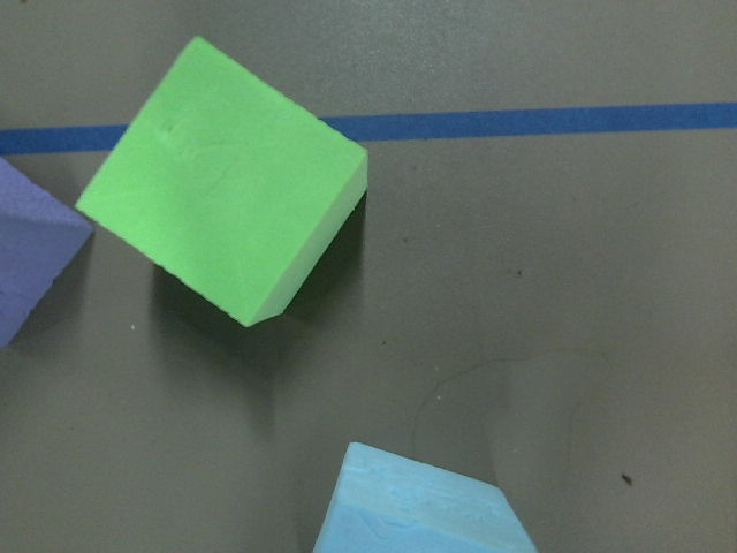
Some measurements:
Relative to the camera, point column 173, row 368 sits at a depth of 21 centimetres.
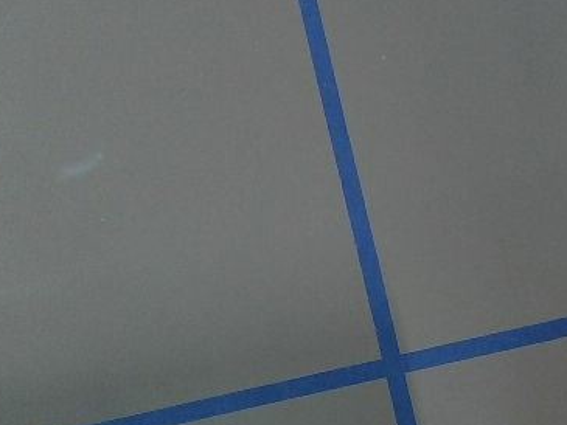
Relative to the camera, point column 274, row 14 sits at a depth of 40 centimetres.
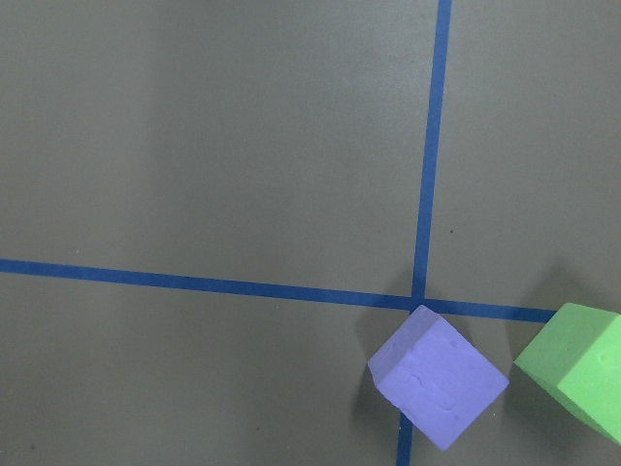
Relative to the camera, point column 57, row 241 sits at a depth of 34 centimetres.
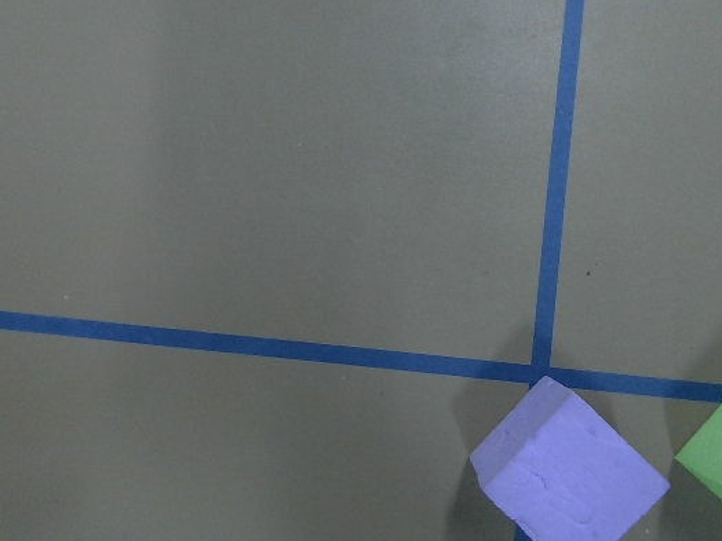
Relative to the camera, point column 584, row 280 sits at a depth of 34 centimetres.
